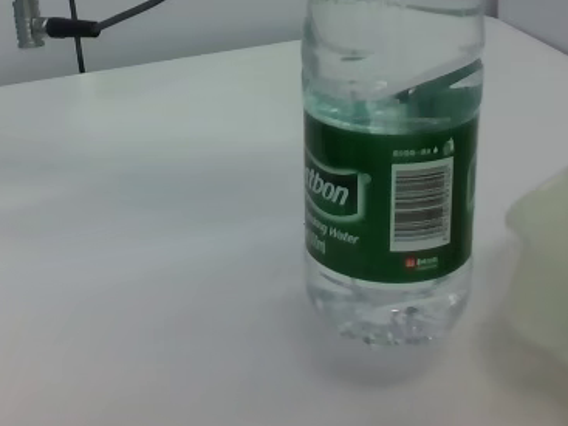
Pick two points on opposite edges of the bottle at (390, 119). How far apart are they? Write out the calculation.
Actual span ≈ 6.1 cm
Edge pixels: (305, 119), (477, 119)
Apparent span = 477 - 305 = 172 px
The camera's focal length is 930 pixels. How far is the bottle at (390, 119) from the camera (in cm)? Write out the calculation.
Depth = focal length × actual span / apparent span = 930 × 6.1 / 172 = 33.0 cm
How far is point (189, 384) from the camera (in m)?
0.388
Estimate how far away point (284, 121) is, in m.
0.631
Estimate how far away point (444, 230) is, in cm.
33.7
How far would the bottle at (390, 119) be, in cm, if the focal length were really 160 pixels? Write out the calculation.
Depth = focal length × actual span / apparent span = 160 × 6.1 / 172 = 5.7 cm
